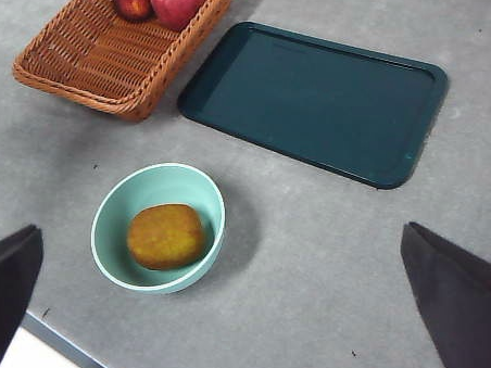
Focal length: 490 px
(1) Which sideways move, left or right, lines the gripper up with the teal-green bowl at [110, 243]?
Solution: Left
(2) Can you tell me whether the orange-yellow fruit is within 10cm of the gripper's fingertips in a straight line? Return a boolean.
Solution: False
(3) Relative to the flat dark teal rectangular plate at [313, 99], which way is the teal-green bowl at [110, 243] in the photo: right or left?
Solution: Left
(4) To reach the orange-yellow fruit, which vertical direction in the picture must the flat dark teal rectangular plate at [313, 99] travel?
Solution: Down
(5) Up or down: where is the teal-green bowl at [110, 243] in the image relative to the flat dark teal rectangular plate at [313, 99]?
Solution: Down
